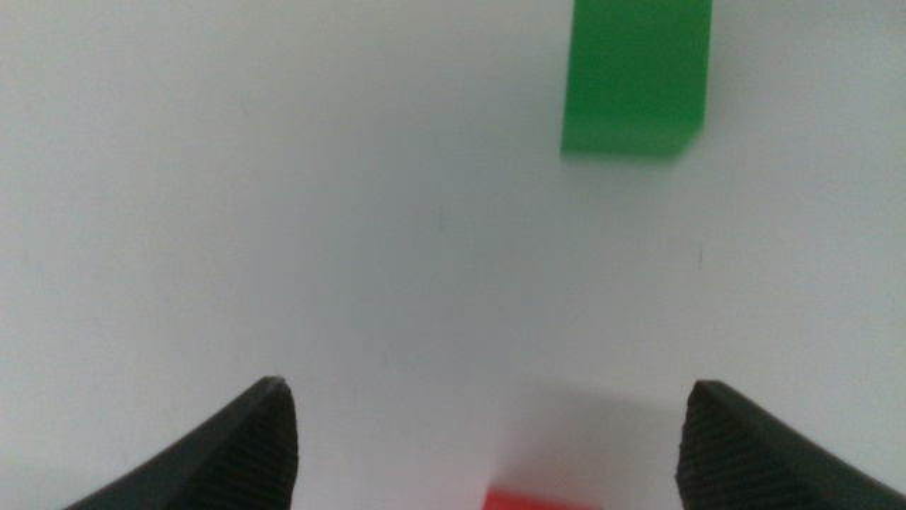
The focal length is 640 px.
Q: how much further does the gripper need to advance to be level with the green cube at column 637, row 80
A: Still 5.5 in.
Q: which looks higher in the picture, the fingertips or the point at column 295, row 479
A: In the picture, the fingertips appear higher than the point at column 295, row 479.
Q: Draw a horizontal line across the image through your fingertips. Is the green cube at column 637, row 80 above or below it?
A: In the image, the green cube at column 637, row 80 is above the fingertips.
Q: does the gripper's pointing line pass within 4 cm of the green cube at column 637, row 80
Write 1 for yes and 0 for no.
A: 0
